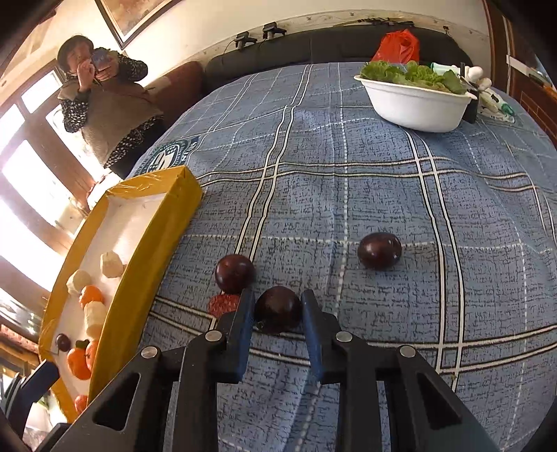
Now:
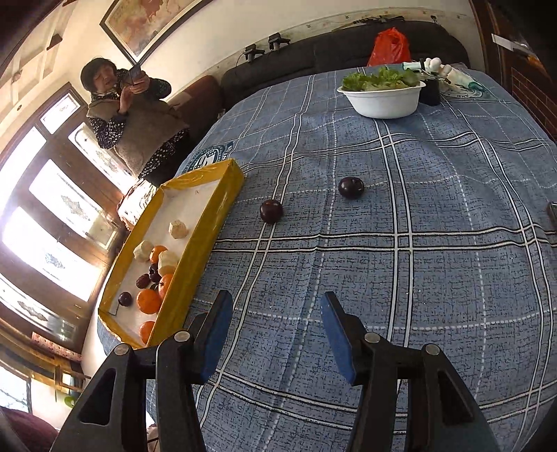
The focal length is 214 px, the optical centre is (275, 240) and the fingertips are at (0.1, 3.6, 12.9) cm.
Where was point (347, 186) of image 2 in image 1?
[376, 251]
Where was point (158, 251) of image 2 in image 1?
[88, 297]
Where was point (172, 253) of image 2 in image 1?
[102, 305]
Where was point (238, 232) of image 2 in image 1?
[185, 292]
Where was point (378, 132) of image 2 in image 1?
[413, 150]
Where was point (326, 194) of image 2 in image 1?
[331, 252]
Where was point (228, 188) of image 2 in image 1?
[174, 213]
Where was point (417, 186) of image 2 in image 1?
[473, 255]
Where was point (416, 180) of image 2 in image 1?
[471, 243]
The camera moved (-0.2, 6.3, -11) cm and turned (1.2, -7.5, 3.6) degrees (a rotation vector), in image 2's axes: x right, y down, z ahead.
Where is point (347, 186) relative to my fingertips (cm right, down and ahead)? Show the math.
Match in image 1: (376, 251)
Lens distortion: small
Corrected for the turn = (376, 251) rotated by (-1.2, 7.5, -3.6) degrees = (414, 249)
Disparity in x = 414 − 347 = 67 px
Pixels from centre = 414 − 275 = 139 px
Depth = (focal length × move right − pixels from centre × move ahead) / disparity = (214 × (-0.2) − 139 × (-11)) / 67 = (-42.8 − (-1529)) / 67 = 1486.2 / 67 = 22.2 cm
Right of the camera ≈ 8.0 cm
Down from the camera ≈ -5.9 cm
From the fingertips = (right, down, depth) − fingertips = (8.0, -5.9, 22.2) − (0.1, 3.6, 12.9) = (7.9, -9.5, 9.3) cm
Between the fingers? no
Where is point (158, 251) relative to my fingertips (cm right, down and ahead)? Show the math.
Match in image 1: (88, 297)
Lens distortion: too large to triangulate
Depth by eye ≈ 30.3 cm
Right of the camera ≈ -18.5 cm
Down from the camera ≈ 1.9 cm
From the fingertips = (right, down, depth) − fingertips = (-18.5, 1.9, 30.3) − (0.1, 3.6, 12.9) = (-18.6, -1.7, 17.4) cm
Between the fingers? no
